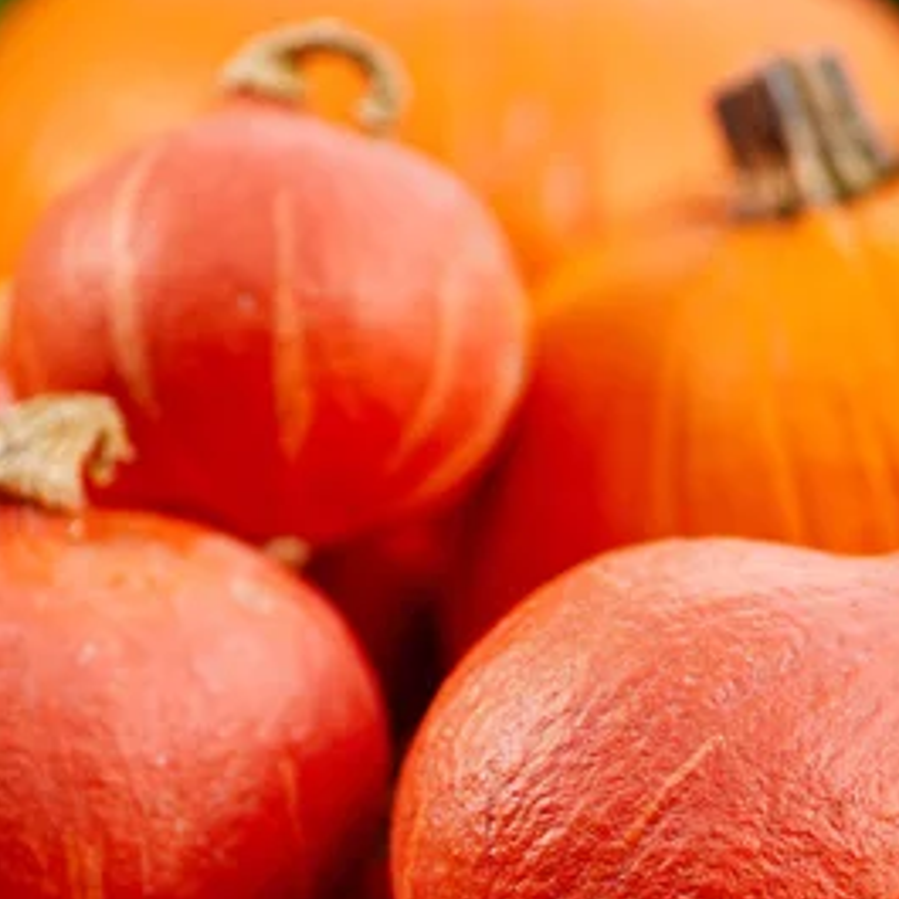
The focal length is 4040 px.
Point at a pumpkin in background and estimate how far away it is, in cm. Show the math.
Pixel: (279, 310)
Opposite edges: (55, 201), (510, 412)
Apparent size = √((510 - 55)² + (412 - 201)²) = 502 px
Real size ≈ 13.3 cm
Distance = focal length · real size / apparent size = 4040 · 13.3 / 502 = 107.0 cm
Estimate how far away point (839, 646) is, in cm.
93.9
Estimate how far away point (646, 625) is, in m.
0.945
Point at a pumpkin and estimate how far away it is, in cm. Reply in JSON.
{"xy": [754, 863], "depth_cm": 91.8}
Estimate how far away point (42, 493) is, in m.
1.023
